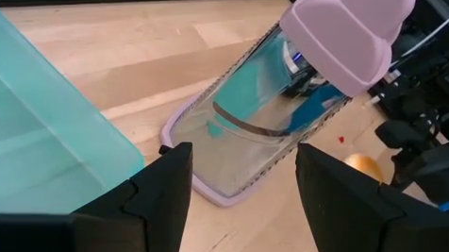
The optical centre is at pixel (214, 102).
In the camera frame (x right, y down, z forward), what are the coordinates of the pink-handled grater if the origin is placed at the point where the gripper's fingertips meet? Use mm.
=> 58, -46, 92
